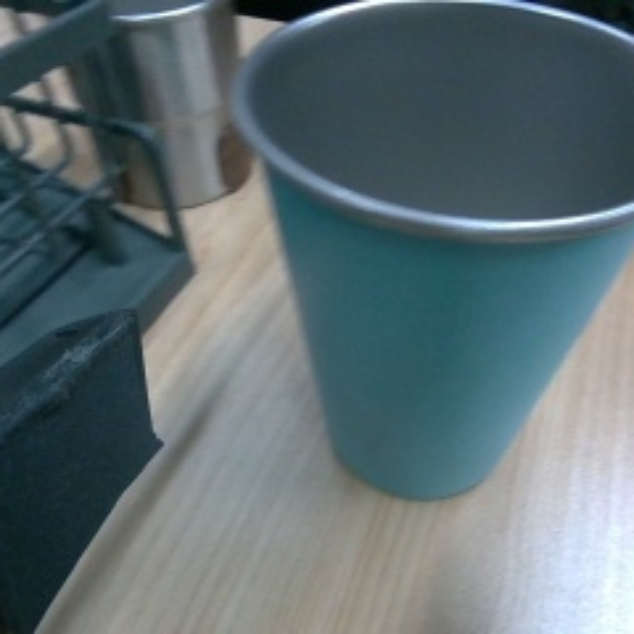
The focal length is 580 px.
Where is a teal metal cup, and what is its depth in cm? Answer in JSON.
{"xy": [476, 136], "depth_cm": 14.9}
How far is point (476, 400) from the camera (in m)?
0.120
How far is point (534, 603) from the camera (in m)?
0.152
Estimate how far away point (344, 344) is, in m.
0.116
